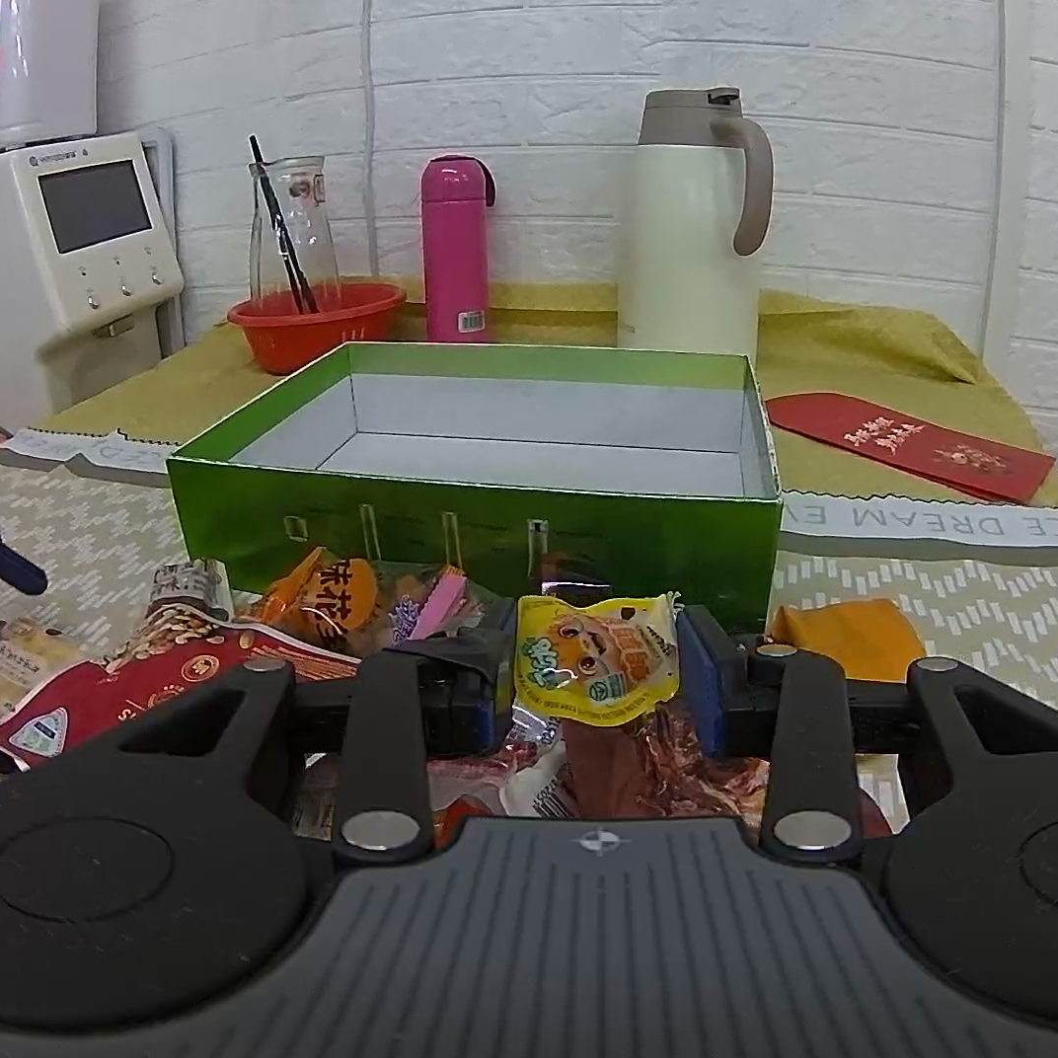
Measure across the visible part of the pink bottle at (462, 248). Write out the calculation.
Real size ≈ 6.3 cm
Edge pixels: (422, 248), (487, 248)
Size in the image = 487 - 422 = 65 px
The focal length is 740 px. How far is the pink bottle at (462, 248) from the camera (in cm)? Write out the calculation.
Depth = focal length * real size / size in the image = 740 * 6.3 / 65 = 71.7 cm
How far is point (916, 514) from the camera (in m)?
0.406
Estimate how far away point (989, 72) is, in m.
0.608
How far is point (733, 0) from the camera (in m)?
0.631
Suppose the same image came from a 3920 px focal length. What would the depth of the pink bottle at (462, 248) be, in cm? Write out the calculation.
Depth = focal length * real size / size in the image = 3920 * 6.3 / 65 = 379.9 cm
